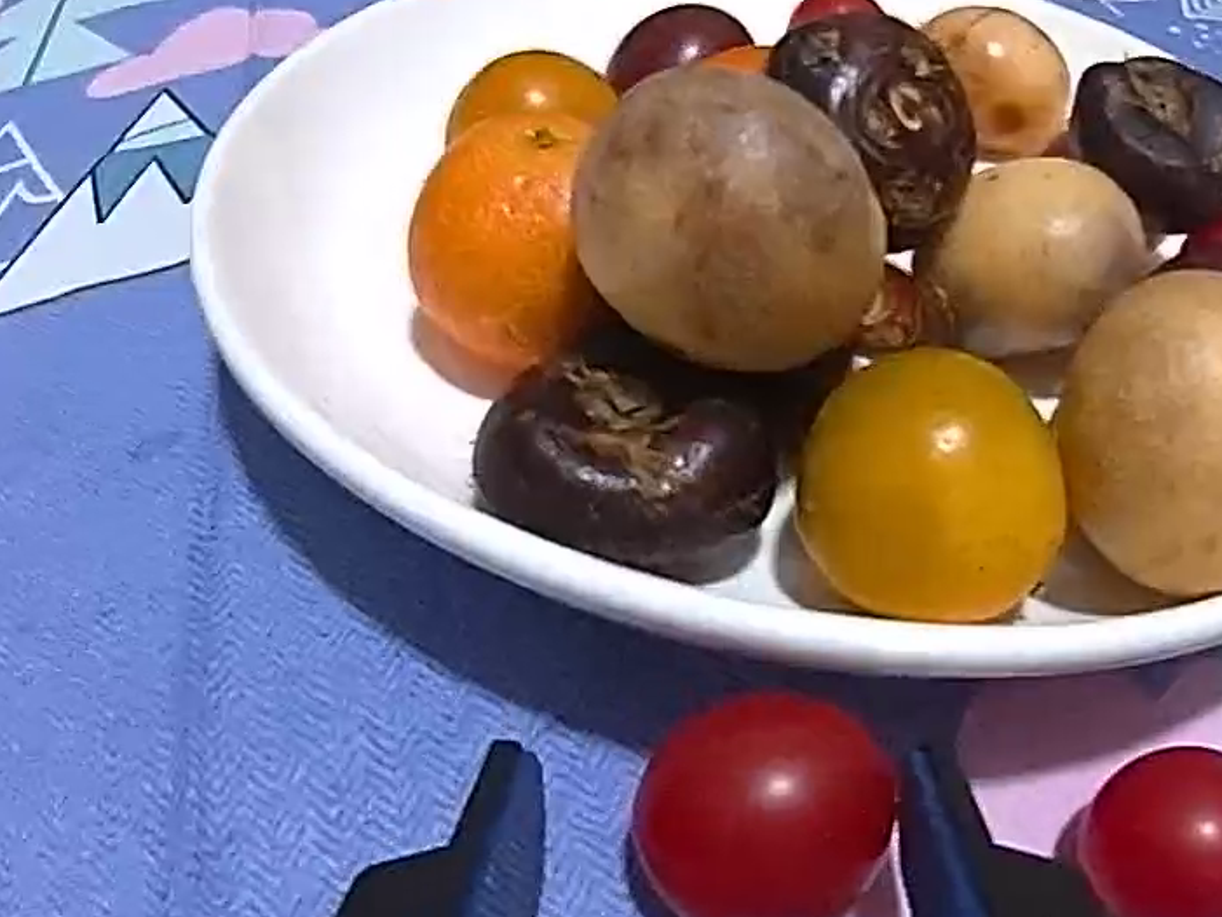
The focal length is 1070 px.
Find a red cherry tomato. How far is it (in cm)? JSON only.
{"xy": [767, 804], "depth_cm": 11.5}
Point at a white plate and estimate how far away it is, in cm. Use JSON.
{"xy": [312, 175], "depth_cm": 20.6}
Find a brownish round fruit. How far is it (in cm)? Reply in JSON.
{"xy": [1193, 426], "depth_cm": 12.7}
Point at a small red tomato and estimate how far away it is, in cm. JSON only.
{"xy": [1184, 835], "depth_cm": 11.9}
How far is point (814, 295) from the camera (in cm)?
13.5
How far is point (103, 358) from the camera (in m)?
0.196
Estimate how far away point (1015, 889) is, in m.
0.089
